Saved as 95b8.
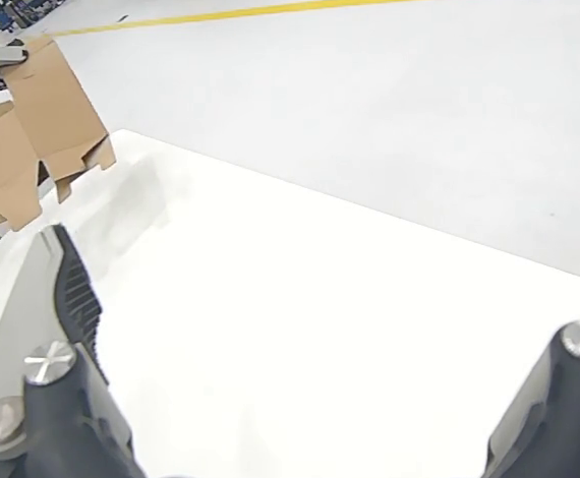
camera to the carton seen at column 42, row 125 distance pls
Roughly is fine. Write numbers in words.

Five hundred ninety-four millimetres.

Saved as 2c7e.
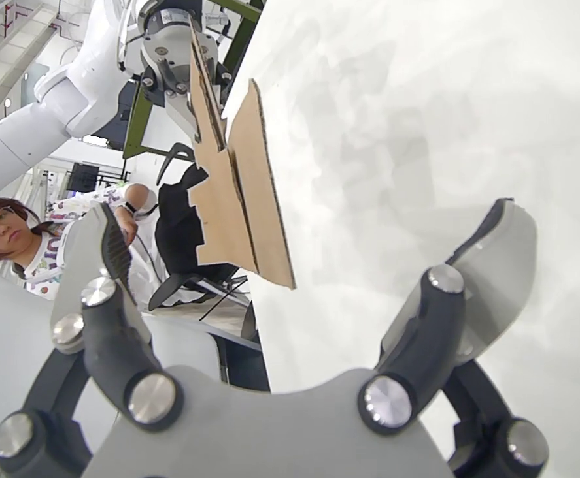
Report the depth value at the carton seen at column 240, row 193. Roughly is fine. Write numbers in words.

One hundred seventy-two millimetres.

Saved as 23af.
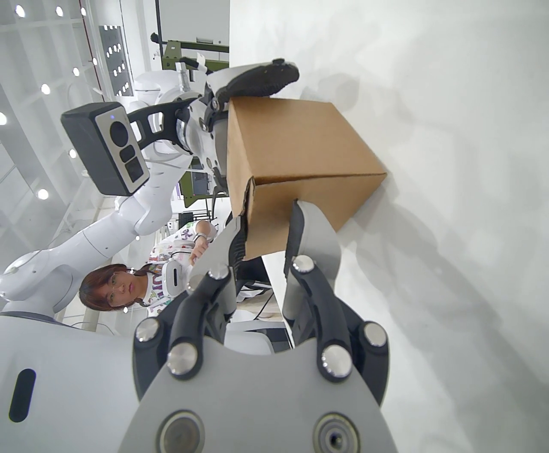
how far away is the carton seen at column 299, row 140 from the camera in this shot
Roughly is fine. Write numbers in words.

One hundred twenty millimetres.

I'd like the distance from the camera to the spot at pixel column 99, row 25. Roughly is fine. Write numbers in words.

Four thousand seven hundred fifty-nine millimetres.

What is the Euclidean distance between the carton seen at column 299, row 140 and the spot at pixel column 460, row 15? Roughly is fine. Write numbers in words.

Eighty-six millimetres.

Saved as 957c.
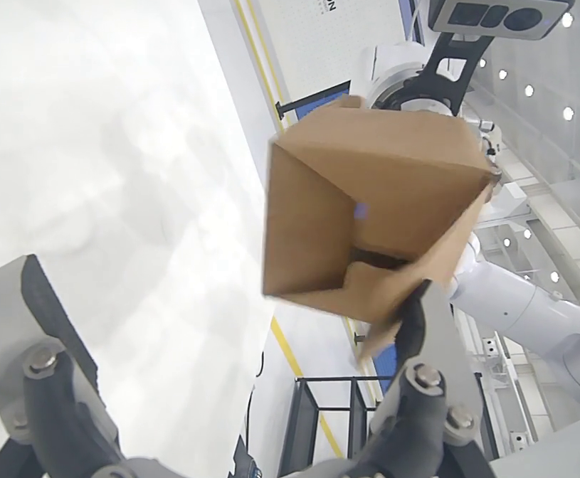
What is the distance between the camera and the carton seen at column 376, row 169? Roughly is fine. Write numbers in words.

One hundred twenty-eight millimetres.

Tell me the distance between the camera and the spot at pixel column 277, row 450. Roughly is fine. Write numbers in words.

One thousand eight hundred seventy-one millimetres.

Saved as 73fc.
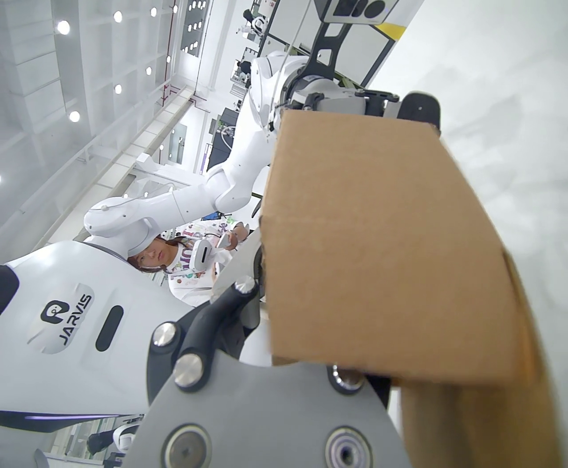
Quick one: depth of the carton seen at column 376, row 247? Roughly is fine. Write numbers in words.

Sixty-three millimetres.

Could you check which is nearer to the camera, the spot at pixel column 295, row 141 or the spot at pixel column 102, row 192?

The spot at pixel column 295, row 141.

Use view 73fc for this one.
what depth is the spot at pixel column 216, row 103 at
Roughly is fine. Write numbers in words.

Six thousand three hundred twelve millimetres.

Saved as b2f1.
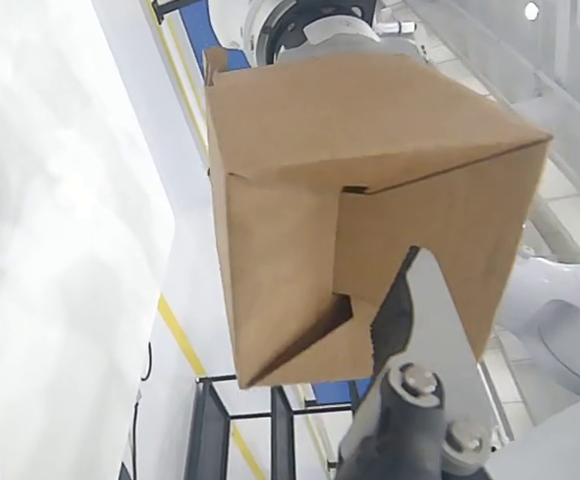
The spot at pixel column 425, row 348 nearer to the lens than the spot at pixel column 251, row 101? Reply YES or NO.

YES.

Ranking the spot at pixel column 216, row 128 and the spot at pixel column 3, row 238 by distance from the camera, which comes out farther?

The spot at pixel column 3, row 238.

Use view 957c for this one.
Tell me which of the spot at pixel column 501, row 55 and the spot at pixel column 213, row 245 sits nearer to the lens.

The spot at pixel column 213, row 245.

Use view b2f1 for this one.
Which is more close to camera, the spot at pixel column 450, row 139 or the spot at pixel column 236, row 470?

The spot at pixel column 450, row 139.

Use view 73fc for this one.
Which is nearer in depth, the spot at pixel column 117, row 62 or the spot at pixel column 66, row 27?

The spot at pixel column 66, row 27.

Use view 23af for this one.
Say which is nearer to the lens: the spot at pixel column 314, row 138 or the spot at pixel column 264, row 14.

The spot at pixel column 314, row 138.

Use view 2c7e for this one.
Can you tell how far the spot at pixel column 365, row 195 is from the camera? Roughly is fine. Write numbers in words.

Three hundred twenty-one millimetres.

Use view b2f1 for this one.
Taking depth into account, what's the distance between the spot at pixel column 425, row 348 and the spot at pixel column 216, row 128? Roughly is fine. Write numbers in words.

Eighty-one millimetres.

